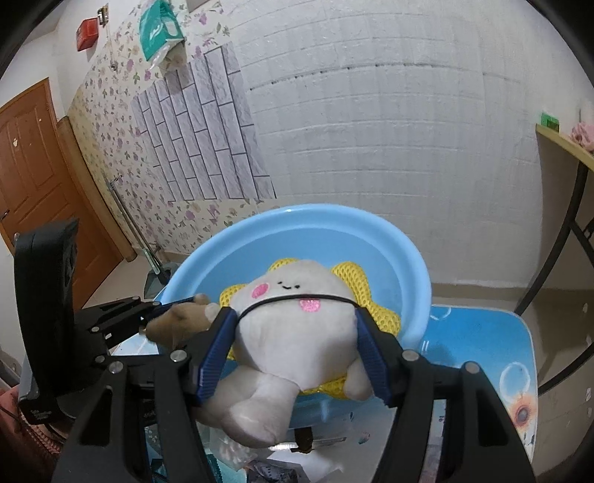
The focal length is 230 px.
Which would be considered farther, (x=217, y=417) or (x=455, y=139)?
(x=455, y=139)

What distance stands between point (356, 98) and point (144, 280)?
1.663 metres

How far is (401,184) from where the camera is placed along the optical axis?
0.608 m

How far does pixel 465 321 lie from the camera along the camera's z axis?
205 millimetres

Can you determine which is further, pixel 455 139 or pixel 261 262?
pixel 455 139

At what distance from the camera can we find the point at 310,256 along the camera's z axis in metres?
0.296

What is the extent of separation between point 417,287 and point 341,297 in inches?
3.34

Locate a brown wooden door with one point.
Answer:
(33, 167)

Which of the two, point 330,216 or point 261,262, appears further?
point 261,262

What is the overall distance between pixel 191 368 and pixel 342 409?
0.281ft

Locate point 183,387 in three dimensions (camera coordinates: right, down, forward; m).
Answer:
(-0.038, 0.047, 0.061)

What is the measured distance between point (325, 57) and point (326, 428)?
27.94 inches

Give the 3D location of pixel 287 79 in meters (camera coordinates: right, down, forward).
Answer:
(-0.019, -0.484, 0.512)

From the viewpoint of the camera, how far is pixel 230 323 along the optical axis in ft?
0.336

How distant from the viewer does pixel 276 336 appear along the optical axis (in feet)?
0.313

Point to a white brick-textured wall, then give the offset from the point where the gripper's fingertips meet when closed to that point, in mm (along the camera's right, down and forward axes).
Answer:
(389, 130), offset (258, -363, 388)

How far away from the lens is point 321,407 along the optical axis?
105mm

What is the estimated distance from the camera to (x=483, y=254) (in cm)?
61.7

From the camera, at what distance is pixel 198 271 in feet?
0.835
